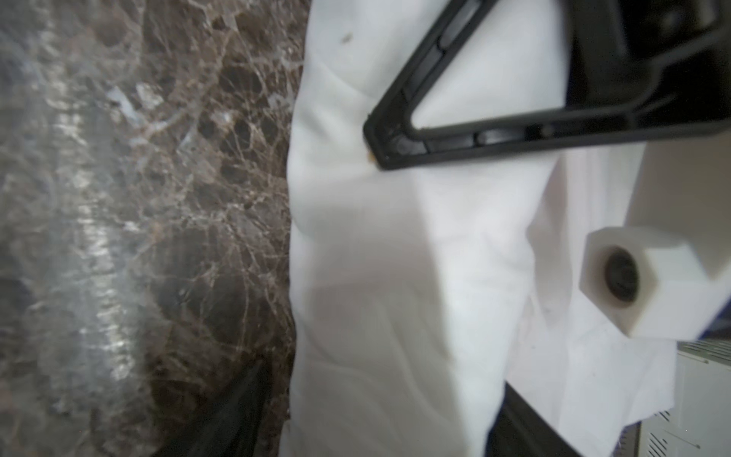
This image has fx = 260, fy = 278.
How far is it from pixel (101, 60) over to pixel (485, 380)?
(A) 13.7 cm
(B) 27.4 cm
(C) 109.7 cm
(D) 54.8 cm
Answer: A
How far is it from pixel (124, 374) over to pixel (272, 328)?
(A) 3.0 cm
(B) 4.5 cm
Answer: B
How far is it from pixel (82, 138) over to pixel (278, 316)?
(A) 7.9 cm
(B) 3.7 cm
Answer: A
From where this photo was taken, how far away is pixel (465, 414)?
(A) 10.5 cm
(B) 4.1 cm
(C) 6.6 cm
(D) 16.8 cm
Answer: C
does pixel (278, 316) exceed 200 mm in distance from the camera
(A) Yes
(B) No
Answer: B
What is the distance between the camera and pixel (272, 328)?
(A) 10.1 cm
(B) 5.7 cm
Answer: A
